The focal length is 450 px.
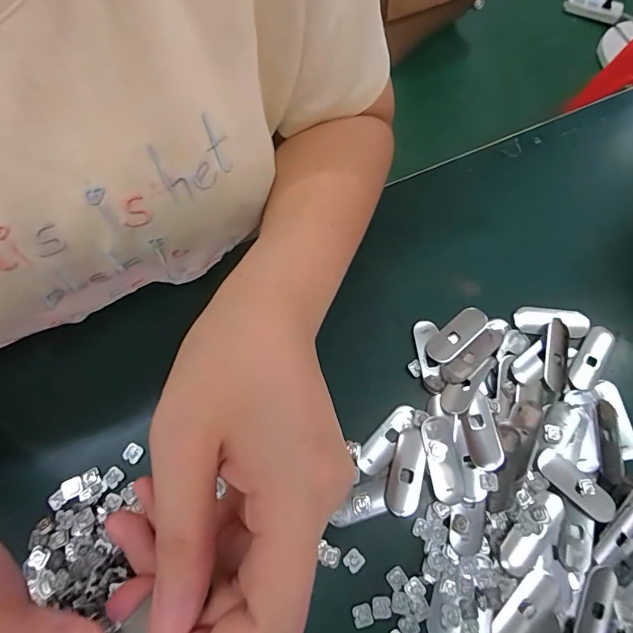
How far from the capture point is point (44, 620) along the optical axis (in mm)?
131

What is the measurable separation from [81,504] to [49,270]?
141 mm

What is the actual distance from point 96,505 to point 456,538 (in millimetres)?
209

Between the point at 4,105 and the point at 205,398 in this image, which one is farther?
the point at 4,105

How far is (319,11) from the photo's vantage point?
220 millimetres

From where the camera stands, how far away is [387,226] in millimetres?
340

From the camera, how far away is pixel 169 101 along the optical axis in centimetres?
19.0

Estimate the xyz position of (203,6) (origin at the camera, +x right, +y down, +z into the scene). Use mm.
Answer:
(-45, -124, 178)

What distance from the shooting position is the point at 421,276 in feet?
1.082

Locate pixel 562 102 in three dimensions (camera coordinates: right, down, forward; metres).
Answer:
(0.775, -0.675, 1.401)

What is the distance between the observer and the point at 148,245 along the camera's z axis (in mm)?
236

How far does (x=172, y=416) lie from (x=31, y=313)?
5.74 inches

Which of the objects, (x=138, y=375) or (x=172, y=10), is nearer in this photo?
(x=172, y=10)

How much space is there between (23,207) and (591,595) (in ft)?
1.131

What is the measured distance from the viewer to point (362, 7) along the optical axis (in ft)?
0.787

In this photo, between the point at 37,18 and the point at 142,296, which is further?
the point at 142,296

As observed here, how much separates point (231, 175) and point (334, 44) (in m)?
0.095

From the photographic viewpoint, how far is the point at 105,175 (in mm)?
199

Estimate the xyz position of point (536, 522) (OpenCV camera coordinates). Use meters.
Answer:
(0.125, 0.117, 0.261)

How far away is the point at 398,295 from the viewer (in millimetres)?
321

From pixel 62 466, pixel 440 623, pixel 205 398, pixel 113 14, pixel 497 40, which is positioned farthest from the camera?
pixel 497 40

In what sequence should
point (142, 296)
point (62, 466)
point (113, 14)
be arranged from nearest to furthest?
point (113, 14), point (62, 466), point (142, 296)

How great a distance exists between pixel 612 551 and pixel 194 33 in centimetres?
34.2
